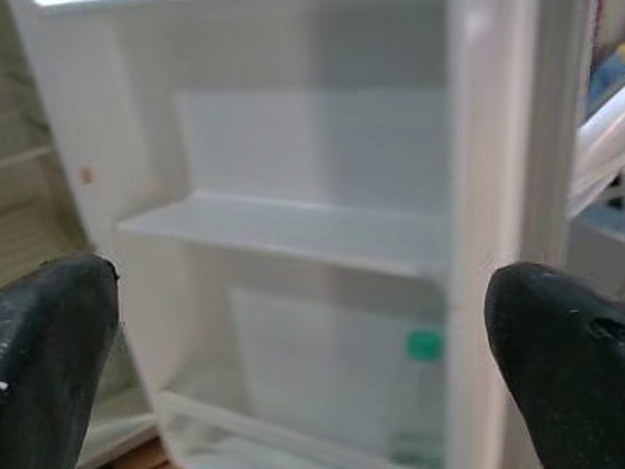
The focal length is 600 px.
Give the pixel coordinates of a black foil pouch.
I can't spot any black foil pouch.
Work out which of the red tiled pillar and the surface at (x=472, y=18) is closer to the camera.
I can't spot any red tiled pillar.
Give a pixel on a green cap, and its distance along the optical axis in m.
(x=424, y=345), 0.516 meters
